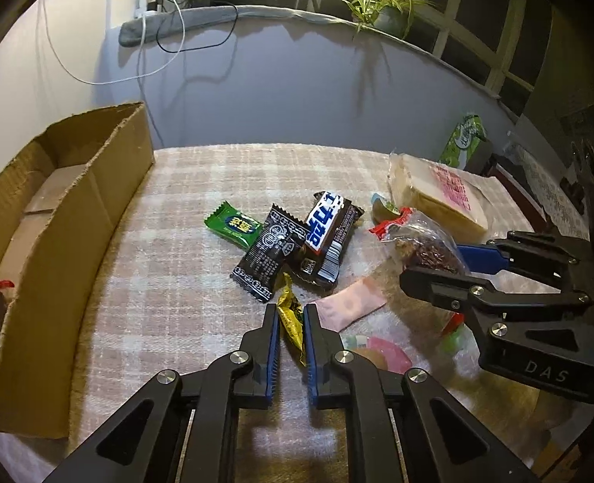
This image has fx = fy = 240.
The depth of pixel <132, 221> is 149 millimetres.
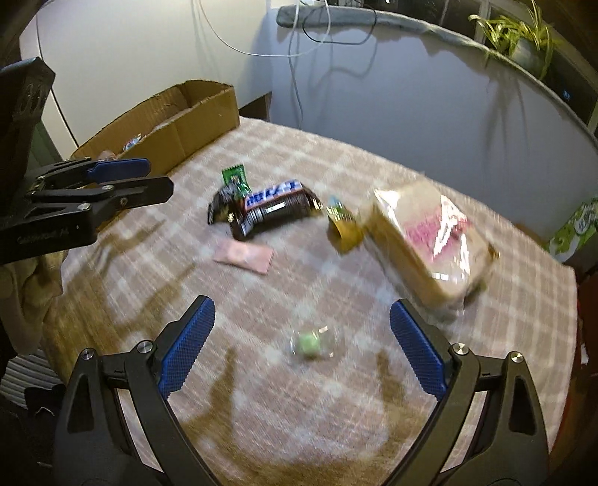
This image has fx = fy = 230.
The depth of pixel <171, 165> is 249 millimetres.
